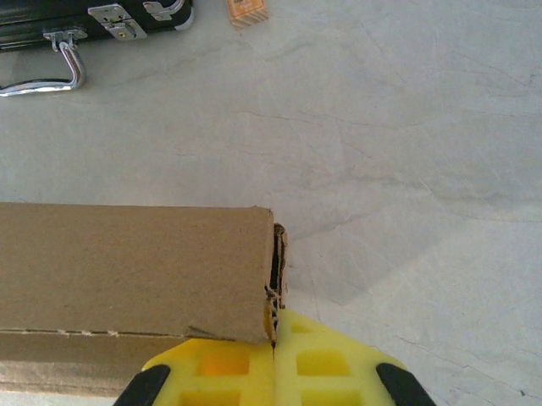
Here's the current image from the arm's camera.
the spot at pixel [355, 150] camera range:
250 millimeters
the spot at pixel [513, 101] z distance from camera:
234 millimeters
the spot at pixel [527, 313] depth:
224 millimeters
